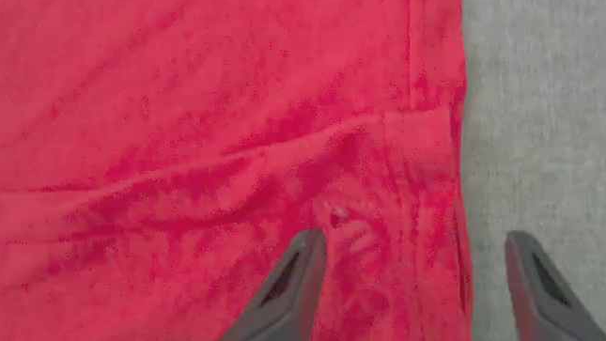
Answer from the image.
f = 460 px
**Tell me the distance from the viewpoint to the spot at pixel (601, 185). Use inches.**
4.6 inches

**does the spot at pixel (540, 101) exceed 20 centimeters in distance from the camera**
No

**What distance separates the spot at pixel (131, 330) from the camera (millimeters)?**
144 millimeters

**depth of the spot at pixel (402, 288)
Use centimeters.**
12.6 centimeters

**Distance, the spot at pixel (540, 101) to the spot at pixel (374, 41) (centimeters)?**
5.2 centimeters

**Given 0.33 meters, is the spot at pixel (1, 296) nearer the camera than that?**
Yes

